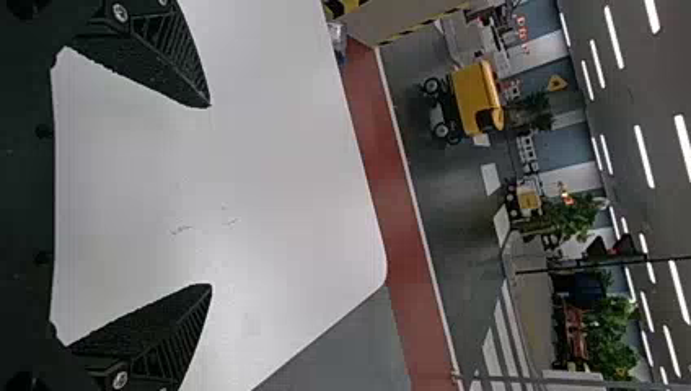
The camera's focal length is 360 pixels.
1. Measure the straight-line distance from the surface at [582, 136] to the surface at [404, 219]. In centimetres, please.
1226.6cm
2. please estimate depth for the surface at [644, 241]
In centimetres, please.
863.2cm
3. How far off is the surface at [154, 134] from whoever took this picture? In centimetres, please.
26.2cm
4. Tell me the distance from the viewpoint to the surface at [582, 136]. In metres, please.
12.216m
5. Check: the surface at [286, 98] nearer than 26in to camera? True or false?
true
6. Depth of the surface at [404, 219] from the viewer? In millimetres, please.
2872mm
